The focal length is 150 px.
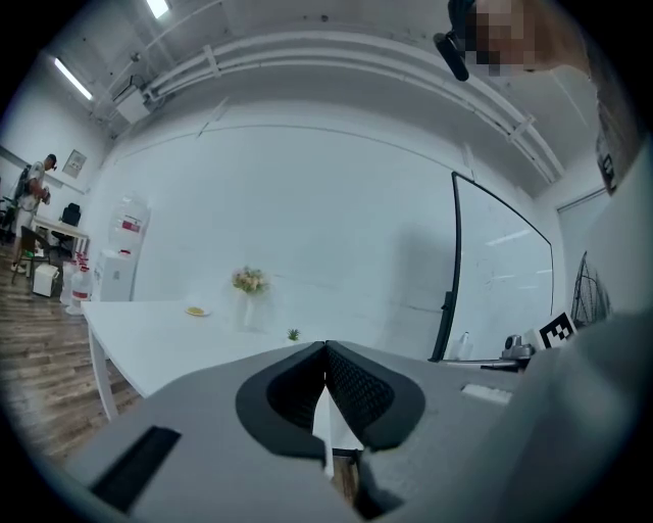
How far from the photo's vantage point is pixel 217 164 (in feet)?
2.928

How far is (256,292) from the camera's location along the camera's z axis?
2.487ft

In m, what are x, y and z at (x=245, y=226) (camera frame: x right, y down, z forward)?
(-0.465, -0.214, 0.819)

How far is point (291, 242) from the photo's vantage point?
31.79 inches

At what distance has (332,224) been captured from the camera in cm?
82.6

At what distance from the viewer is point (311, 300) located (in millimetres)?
762

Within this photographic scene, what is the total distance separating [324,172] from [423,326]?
1083mm

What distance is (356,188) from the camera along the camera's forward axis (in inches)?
34.06

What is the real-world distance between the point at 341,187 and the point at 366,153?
35.8cm

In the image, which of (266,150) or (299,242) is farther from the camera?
(266,150)

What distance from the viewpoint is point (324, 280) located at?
0.779 meters

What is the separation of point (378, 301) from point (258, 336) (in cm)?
62.2

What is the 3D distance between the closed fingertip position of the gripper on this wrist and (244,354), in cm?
55.4

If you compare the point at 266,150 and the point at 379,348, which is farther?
the point at 266,150

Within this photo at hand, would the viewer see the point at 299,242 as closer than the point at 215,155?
Yes

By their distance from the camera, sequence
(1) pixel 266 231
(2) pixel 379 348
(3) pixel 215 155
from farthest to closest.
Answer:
1. (3) pixel 215 155
2. (1) pixel 266 231
3. (2) pixel 379 348

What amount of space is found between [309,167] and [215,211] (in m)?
0.662

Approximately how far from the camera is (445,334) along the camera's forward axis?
447mm

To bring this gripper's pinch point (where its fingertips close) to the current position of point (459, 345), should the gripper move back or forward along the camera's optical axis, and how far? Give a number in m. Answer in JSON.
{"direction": "forward", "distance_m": 0.318}

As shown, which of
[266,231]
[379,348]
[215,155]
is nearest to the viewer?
[379,348]

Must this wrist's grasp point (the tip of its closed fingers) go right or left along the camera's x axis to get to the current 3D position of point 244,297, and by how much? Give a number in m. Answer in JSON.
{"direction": "left", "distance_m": 0.392}

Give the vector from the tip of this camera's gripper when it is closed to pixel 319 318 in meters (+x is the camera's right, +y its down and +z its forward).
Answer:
(-0.039, 0.222, 0.639)

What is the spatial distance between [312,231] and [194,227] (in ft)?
2.591

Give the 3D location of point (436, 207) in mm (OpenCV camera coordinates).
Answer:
(725, -366, 861)

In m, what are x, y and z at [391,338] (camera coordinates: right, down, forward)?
(0.345, 0.399, 0.735)

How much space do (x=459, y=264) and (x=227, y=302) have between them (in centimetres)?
110.9

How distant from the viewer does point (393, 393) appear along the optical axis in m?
0.051
